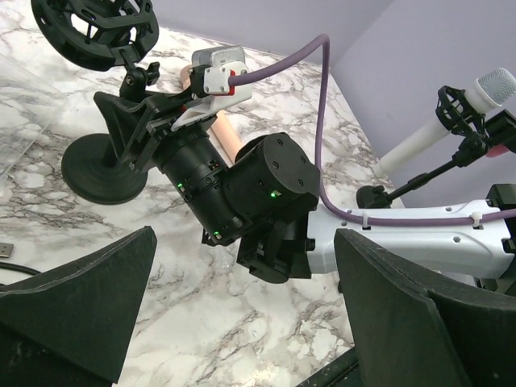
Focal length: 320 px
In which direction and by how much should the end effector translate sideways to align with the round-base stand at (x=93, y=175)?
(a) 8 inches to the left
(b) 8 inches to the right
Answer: a
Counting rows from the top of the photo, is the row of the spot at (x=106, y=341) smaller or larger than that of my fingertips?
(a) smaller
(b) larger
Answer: b
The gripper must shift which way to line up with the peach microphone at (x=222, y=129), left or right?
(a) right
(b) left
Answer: b
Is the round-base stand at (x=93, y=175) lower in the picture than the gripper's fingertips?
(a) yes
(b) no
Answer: b
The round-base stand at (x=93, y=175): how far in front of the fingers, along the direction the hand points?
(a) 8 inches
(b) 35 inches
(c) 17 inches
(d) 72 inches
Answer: a
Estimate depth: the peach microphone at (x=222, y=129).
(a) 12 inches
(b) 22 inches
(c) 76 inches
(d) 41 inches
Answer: b
